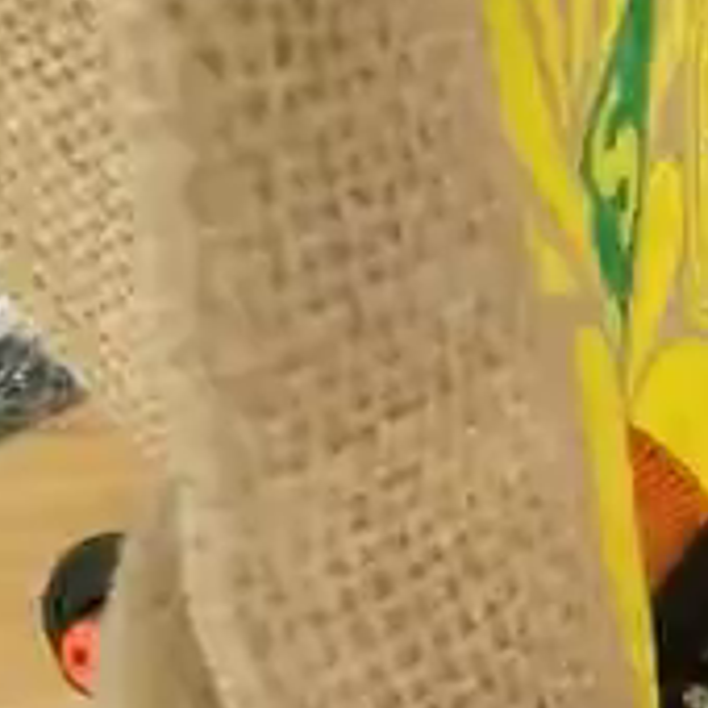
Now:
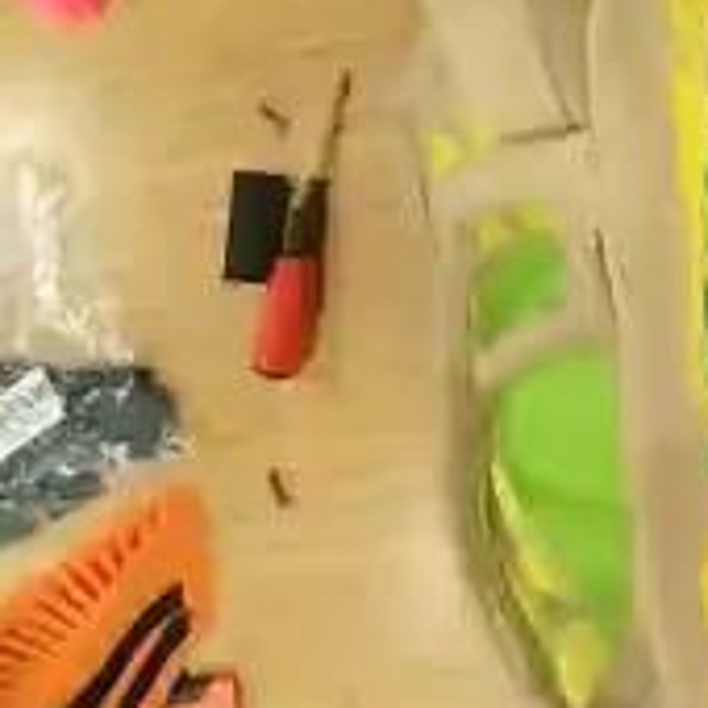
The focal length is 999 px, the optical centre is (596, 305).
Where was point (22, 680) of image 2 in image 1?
moved
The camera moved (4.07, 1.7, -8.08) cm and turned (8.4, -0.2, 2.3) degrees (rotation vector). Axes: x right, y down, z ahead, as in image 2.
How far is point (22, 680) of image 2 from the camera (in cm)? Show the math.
Same point in image 1: it moved, so can't triangulate
Estimated depth ≈ 12.9 cm
